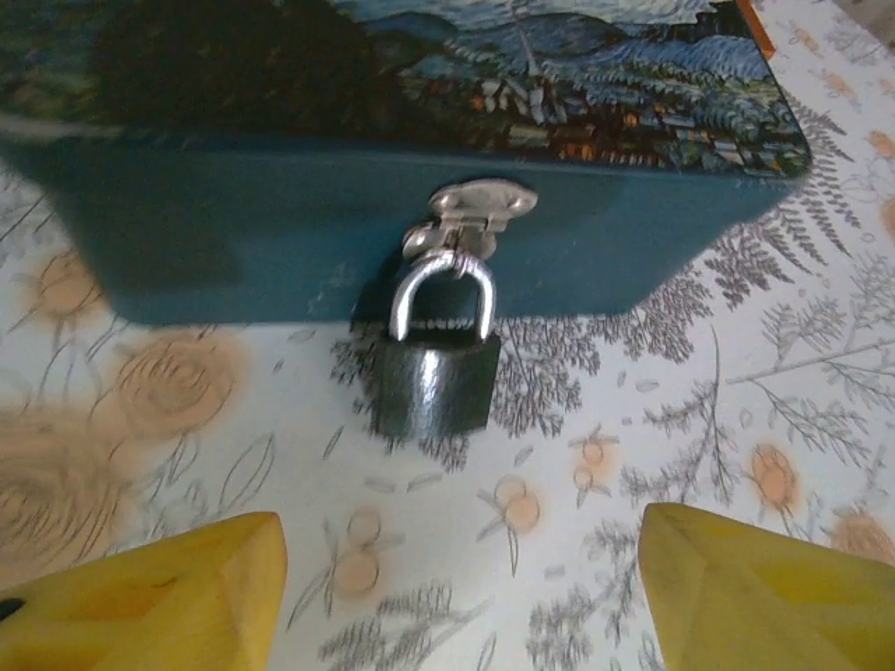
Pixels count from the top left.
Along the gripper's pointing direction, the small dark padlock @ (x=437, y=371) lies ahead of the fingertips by 5 centimeters.
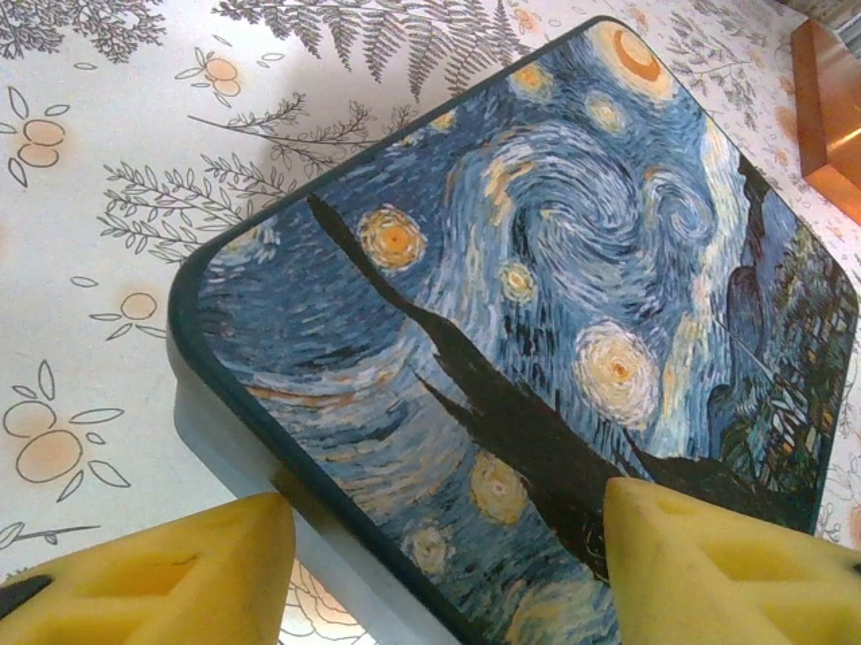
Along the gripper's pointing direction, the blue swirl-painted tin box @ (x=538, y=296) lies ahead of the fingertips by 3 centimeters.
